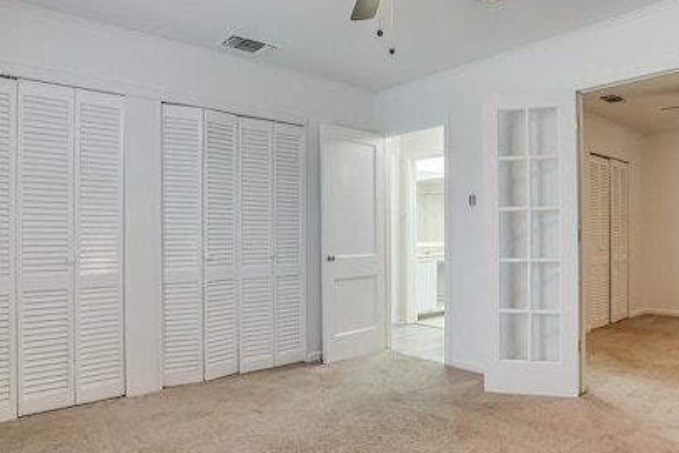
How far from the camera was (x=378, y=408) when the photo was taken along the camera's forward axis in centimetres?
338

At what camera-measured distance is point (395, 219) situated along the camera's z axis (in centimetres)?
649

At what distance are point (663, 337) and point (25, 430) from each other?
574 cm

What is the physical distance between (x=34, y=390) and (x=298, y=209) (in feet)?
7.63

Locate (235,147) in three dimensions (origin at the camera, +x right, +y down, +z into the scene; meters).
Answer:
(-0.82, -0.63, 4.30)

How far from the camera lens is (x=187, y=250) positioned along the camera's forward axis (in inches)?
160

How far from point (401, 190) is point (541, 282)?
3.05 meters

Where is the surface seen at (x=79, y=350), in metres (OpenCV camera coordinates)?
(-1.72, 0.83, 3.60)

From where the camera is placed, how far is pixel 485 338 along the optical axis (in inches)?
164

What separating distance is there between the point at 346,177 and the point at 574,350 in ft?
7.87

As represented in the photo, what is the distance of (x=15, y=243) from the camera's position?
338 cm

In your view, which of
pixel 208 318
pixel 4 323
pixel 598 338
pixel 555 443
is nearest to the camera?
pixel 555 443

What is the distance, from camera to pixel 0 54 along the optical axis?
11.0ft

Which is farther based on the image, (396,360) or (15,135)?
(396,360)

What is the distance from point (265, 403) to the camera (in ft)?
11.6

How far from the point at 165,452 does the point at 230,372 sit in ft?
4.73

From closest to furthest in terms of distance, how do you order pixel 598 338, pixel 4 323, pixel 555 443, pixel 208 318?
pixel 555 443, pixel 4 323, pixel 208 318, pixel 598 338

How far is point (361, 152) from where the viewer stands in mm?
4960

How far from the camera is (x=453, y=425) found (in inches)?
120

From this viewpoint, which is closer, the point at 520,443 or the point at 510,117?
the point at 520,443

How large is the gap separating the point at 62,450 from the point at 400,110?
12.2 feet

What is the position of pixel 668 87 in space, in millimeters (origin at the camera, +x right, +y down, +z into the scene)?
(3071, -1295, 4756)

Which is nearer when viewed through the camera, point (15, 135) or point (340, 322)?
point (15, 135)
